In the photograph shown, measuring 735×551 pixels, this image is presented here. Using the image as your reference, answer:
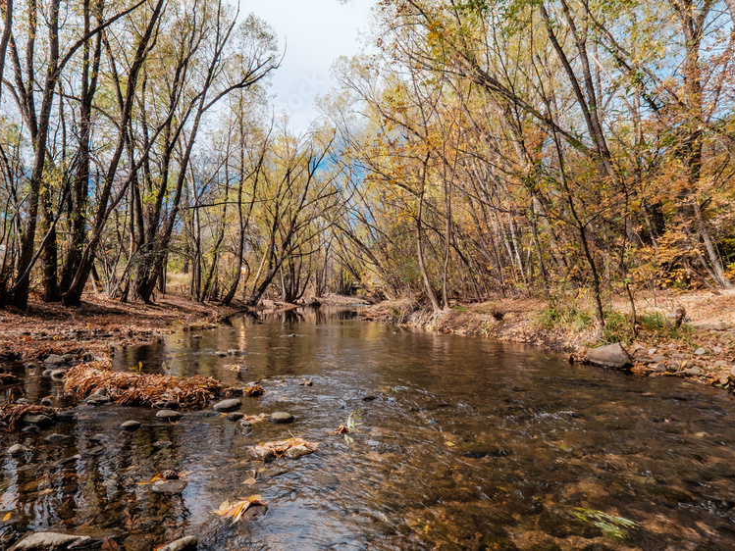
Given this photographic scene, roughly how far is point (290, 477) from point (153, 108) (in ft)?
60.4

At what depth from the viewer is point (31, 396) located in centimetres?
411

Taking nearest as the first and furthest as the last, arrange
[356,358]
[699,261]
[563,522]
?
[563,522] < [356,358] < [699,261]

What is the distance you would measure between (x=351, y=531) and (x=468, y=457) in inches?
61.5

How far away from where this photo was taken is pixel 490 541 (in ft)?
7.80

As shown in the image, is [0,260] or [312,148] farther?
[312,148]

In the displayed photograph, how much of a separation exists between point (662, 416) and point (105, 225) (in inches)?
596

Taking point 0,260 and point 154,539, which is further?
point 0,260

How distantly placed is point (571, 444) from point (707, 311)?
7.78 meters

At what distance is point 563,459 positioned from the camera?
11.9ft

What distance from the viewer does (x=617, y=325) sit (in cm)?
883

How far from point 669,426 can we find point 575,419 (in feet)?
3.05

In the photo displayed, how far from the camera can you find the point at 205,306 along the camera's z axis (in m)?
20.4

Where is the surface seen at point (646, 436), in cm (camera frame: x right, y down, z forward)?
(289, 171, 429)

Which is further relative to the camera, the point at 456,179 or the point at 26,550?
the point at 456,179

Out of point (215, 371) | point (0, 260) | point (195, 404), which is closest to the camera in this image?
point (195, 404)

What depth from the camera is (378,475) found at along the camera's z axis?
3.10 metres

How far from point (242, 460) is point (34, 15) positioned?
12.9 metres

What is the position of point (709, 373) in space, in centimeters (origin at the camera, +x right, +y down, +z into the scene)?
(543, 157, 667)

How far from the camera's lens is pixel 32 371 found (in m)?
5.16

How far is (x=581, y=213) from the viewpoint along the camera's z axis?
8846 millimetres

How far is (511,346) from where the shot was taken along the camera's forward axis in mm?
10269

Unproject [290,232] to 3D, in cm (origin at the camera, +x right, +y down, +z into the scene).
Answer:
(-470, -254, 2128)
